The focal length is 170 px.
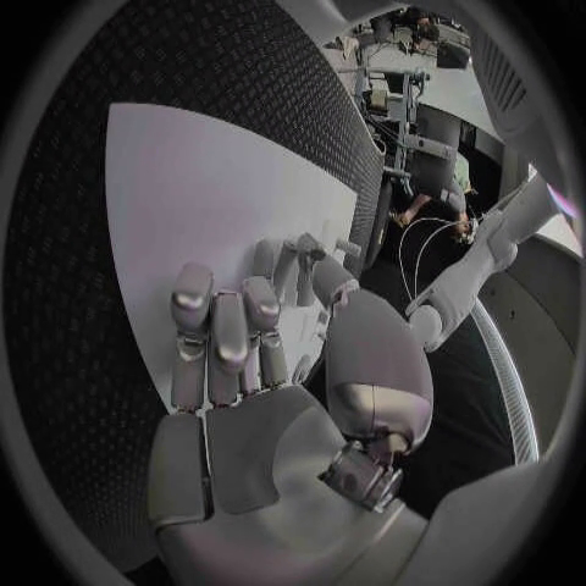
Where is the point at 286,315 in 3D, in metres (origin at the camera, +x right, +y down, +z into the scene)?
(-0.003, 0.024, 0.209)

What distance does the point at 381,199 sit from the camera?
4.102 ft

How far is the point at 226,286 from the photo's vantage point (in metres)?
0.121

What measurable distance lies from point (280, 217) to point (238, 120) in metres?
0.077

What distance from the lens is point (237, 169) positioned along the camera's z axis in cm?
9.7

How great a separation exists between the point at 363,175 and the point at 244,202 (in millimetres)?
346

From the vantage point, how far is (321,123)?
0.497ft

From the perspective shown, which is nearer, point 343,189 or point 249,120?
point 249,120

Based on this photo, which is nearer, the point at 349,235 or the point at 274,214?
the point at 274,214

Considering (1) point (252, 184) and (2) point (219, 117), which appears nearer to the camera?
(2) point (219, 117)

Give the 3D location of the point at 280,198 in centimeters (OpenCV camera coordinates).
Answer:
(-0.7, -6.8, 13.9)

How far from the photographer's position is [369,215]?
1.659ft

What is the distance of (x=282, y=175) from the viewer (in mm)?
132

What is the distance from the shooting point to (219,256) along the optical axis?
108mm

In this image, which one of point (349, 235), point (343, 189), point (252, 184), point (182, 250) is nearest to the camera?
point (182, 250)

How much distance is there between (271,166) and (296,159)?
3.5 centimetres

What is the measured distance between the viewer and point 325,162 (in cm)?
18.3

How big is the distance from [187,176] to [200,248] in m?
0.037

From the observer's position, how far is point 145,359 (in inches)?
3.13

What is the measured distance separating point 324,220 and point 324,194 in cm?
3.0

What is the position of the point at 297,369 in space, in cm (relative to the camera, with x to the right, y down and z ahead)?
(1.8, 12.4, 31.6)

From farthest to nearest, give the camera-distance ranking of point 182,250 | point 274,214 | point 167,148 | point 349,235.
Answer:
point 349,235 → point 274,214 → point 182,250 → point 167,148

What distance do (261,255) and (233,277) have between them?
28 millimetres
